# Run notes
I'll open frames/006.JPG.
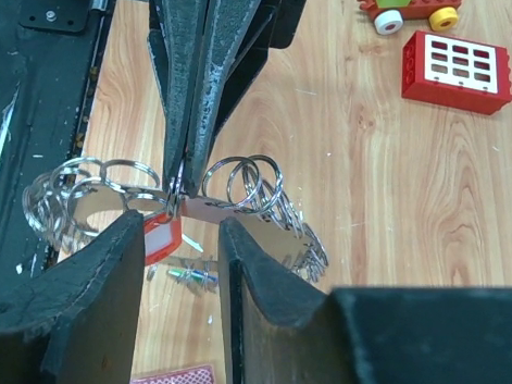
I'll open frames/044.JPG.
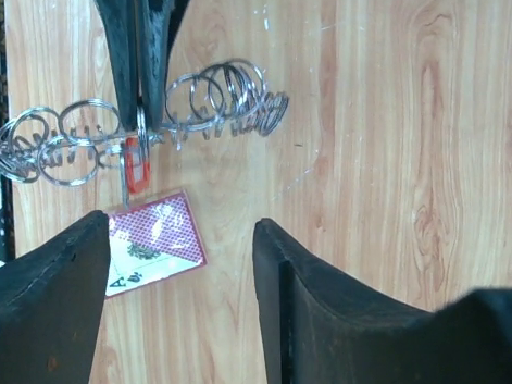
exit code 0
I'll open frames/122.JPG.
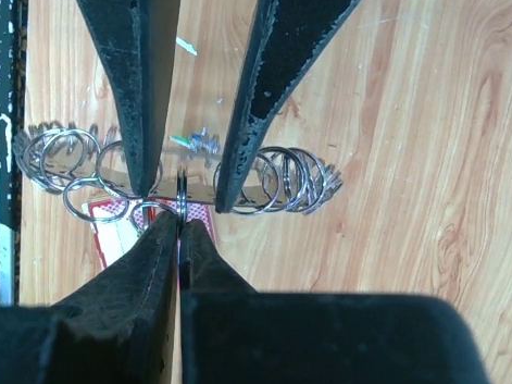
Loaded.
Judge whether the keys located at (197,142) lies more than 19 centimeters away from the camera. yep
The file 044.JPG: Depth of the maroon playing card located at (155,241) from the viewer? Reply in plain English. Roughly 37.4 centimeters.
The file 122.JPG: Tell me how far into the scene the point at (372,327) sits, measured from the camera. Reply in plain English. Somewhere near 3.5 centimeters.
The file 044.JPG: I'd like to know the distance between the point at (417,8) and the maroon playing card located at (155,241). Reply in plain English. ~30.0 centimeters
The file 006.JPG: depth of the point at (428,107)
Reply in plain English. It's 50.7 centimeters away.
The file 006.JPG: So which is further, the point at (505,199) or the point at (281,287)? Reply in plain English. The point at (505,199) is deeper.
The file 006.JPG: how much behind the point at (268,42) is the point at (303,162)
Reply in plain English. The gap is 26.9 centimeters.
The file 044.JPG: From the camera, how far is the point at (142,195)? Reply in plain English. Around 38.5 centimeters.
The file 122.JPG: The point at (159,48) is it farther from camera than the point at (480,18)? nope
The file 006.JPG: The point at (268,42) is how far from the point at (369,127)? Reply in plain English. 31.4 centimeters
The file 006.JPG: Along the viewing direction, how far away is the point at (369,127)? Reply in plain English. Roughly 48.7 centimeters.
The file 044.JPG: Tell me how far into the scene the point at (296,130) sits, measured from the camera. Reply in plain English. That's 40.7 centimeters.
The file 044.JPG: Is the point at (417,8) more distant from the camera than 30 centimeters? yep
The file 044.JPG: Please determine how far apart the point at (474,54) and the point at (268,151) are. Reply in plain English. About 20.5 centimeters.
